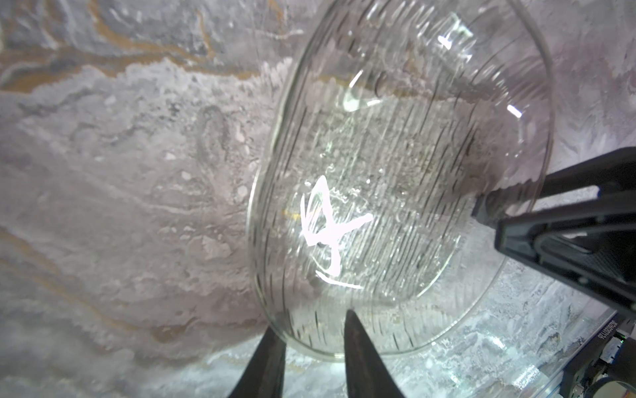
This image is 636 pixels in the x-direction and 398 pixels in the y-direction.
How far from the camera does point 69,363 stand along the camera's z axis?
0.234 feet

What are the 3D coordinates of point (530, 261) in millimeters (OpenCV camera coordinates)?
(98, 28, 101)

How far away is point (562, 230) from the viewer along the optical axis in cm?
9.2

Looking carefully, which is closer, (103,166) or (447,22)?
(103,166)

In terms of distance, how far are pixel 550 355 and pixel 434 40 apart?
0.37 meters

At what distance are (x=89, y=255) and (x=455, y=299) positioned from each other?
0.631 ft

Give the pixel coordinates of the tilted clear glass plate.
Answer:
(395, 154)

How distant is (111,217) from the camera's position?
6.7 centimetres

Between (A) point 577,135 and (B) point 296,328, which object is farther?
(A) point 577,135

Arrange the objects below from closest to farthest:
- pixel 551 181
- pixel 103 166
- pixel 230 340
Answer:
pixel 103 166, pixel 230 340, pixel 551 181

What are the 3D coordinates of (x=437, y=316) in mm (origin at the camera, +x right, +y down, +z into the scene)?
(81, 75, 149)

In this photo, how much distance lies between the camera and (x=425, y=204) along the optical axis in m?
0.12

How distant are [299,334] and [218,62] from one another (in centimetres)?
10.8

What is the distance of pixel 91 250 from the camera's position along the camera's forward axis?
67 mm

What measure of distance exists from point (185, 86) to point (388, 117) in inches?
3.02

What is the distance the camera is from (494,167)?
13.5cm

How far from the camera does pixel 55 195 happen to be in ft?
0.20

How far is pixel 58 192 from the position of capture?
6.1cm
